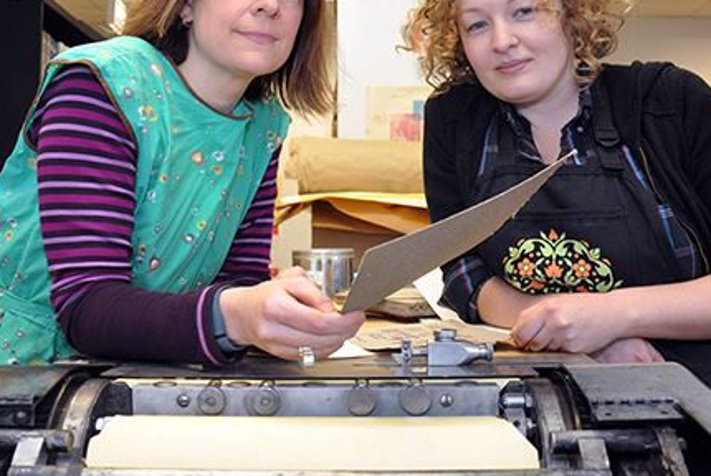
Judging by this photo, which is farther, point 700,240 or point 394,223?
point 394,223

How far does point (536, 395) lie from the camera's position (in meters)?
0.63

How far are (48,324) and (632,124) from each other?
885mm

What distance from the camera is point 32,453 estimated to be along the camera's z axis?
0.55 meters

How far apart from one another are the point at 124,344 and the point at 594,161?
733 mm

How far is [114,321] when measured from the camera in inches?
29.2

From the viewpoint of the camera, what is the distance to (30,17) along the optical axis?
4.07 meters

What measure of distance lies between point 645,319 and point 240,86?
649 mm

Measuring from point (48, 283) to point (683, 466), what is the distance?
0.77 m

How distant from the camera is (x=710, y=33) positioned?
6658 millimetres

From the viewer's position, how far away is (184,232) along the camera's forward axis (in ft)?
3.17

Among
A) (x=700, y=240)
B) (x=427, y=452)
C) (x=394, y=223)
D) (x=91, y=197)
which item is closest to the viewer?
(x=427, y=452)

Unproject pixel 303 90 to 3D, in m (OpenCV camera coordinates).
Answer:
(-0.09, -0.25, 1.19)

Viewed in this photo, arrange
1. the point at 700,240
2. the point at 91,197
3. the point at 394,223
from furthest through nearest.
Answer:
the point at 394,223 > the point at 700,240 > the point at 91,197

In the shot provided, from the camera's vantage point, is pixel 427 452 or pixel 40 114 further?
pixel 40 114

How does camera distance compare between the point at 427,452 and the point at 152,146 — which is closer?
the point at 427,452

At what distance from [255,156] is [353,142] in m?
0.81

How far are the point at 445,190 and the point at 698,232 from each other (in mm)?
412

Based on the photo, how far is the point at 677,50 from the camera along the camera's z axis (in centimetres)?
669

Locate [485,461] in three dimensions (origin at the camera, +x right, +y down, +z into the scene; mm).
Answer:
(101, 173, 552)

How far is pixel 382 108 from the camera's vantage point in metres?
2.99

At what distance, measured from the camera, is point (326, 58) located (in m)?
1.18

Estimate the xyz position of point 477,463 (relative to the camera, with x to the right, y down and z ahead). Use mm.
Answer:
(94, 174, 551)
